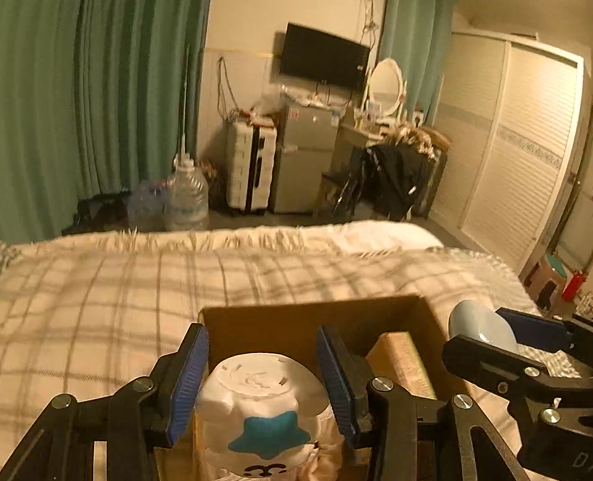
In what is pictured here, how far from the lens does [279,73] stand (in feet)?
6.19

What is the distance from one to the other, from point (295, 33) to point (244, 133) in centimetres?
94.3

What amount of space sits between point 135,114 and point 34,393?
2.11 metres

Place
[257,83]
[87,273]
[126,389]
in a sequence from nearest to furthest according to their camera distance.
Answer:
1. [126,389]
2. [87,273]
3. [257,83]

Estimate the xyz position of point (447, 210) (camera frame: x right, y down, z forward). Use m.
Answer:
(1.487, -0.305, 2.489)

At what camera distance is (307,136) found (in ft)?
6.06

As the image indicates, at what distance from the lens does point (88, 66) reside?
1.30 meters

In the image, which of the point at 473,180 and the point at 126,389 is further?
the point at 473,180

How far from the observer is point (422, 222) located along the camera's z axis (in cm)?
252.3

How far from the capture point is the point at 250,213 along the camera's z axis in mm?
1984

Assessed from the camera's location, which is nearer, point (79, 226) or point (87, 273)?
point (87, 273)

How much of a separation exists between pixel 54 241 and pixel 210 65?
1790mm

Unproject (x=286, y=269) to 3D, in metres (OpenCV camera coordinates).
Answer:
(-0.015, 0.044, 0.430)

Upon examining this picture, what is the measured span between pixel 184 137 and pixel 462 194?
96.47 inches

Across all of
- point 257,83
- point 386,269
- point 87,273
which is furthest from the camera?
point 257,83

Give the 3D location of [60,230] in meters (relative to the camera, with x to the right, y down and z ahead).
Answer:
(-1.415, -0.090, 1.280)

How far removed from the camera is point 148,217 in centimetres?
158.5

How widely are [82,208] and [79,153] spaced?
42.2cm

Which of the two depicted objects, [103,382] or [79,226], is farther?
[79,226]

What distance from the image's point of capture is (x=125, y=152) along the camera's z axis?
70.30 inches

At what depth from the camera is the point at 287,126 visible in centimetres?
175.8

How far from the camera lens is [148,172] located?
6.278 ft

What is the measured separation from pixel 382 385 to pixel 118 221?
1942mm
